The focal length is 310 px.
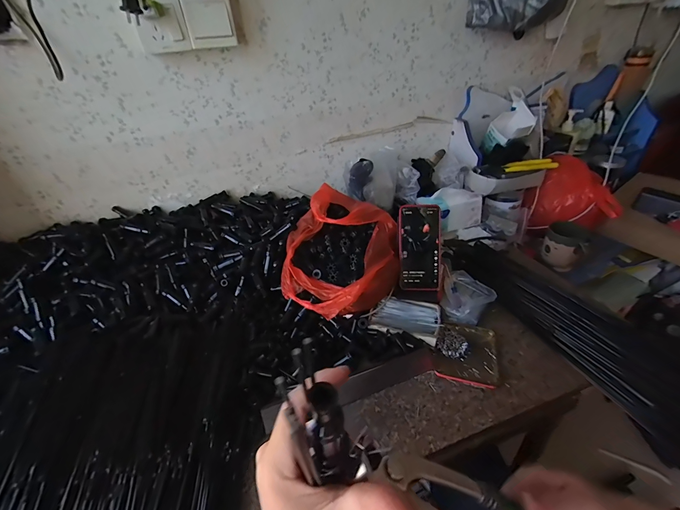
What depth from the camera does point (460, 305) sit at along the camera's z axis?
610 mm

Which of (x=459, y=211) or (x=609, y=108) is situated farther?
(x=609, y=108)

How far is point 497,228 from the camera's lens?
0.830 m

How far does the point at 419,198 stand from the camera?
2.745 feet

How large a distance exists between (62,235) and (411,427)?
79.4 centimetres

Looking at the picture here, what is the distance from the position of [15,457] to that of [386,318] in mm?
564

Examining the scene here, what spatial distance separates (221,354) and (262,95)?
0.567 metres

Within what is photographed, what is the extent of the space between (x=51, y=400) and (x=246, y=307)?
12.05 inches

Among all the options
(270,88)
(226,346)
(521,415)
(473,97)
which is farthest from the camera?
(473,97)

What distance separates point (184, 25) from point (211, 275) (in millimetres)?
475

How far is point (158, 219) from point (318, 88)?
19.47 inches

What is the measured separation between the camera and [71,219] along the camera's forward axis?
72.4cm

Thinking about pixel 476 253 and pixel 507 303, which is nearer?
pixel 507 303

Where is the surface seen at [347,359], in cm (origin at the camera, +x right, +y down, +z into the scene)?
(1.2, 17.9, 54.0)

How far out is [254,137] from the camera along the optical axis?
76.7 centimetres

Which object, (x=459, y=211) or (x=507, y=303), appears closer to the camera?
(x=507, y=303)

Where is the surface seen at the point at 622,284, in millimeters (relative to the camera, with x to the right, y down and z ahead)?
(822, 85, 915)

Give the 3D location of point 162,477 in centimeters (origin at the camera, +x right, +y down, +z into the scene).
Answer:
(-22.5, 28.2, 39.7)

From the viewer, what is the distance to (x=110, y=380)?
50.2 cm

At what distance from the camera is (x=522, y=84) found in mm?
968

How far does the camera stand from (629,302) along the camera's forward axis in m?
1.106

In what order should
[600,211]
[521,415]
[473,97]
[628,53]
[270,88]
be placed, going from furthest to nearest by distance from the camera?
1. [628,53]
2. [473,97]
3. [600,211]
4. [270,88]
5. [521,415]

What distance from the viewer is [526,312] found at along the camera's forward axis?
0.597m
